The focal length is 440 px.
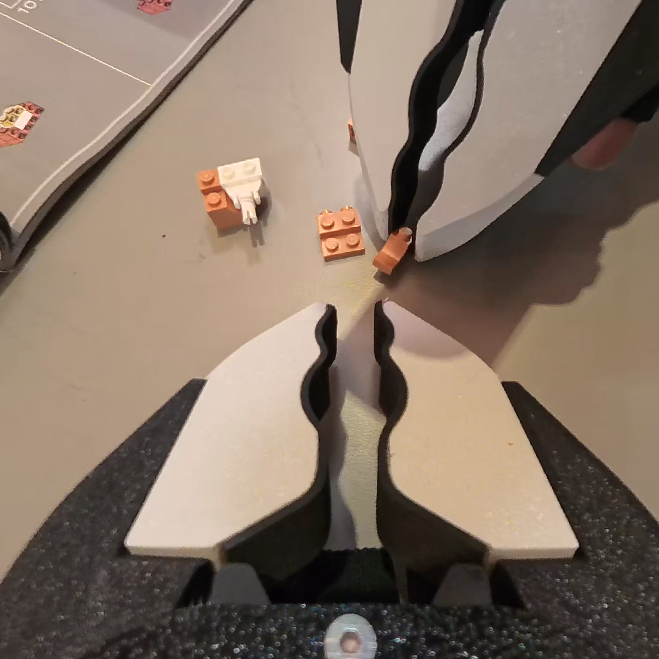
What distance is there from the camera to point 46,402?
16.5cm

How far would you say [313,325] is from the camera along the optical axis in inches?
4.47

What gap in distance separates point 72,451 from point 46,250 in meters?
0.084

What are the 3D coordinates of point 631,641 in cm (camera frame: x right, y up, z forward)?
(3.7, -3.8, 4.9)

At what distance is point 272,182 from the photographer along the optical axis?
0.185m

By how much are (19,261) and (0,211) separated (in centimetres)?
2.0

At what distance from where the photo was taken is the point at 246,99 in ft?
0.662

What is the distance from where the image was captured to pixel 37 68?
218 millimetres

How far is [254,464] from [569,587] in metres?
0.050

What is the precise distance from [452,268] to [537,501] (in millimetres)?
109

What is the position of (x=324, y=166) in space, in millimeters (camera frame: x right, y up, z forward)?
(-1, 67, 185)

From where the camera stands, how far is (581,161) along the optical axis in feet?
0.431

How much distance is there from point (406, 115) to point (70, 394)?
14.8 cm

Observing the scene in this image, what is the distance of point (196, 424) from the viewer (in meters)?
0.084

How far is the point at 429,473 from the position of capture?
0.072m

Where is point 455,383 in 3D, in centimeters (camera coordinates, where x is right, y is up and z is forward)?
(2.7, -1.2, 9.2)

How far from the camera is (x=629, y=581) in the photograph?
55 mm
